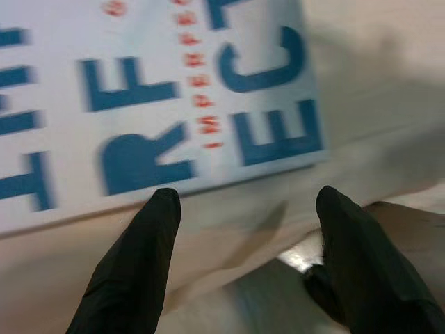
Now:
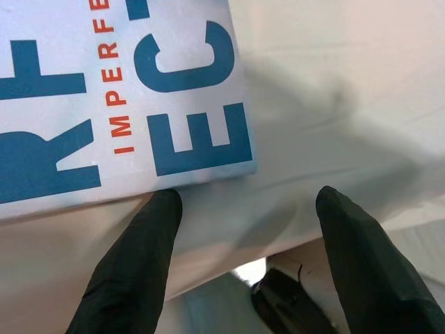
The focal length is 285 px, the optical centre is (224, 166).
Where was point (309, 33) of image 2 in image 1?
out of view
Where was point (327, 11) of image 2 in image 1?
out of view
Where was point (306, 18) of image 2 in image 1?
out of view
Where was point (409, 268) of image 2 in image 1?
on the gripper
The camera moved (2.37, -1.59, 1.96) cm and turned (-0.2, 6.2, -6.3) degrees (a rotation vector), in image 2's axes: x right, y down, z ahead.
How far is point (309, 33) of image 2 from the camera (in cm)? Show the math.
Match in image 1: out of view, so can't triangulate
Depth: about 13.2 cm
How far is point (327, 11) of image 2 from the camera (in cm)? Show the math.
Match in image 1: out of view, so can't triangulate
Depth: about 14.0 cm
